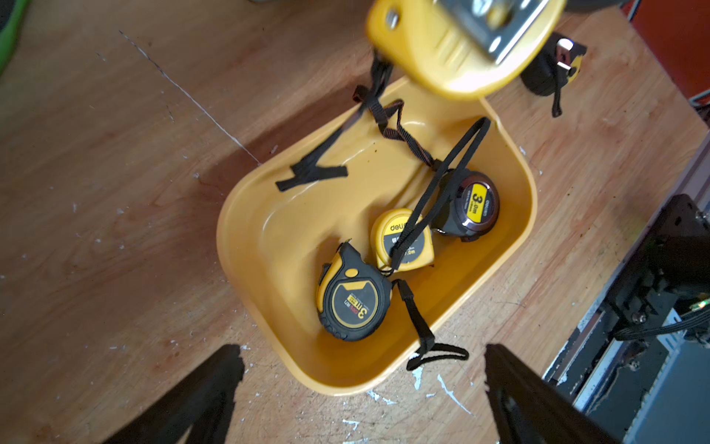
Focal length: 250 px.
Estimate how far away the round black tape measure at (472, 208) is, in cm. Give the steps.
Real size: about 6.5 cm
Endpoints: (454, 236), (491, 181)
Size in pixels = sqrt((491 - 454)^2 + (236 - 181)^2) = 66 px
Distance from the camera = focal length * real size / size in pixels = 250 * 6.5 / 66 = 24.6 cm
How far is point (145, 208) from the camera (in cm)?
21.6
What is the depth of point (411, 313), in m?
0.201
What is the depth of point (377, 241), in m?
0.230
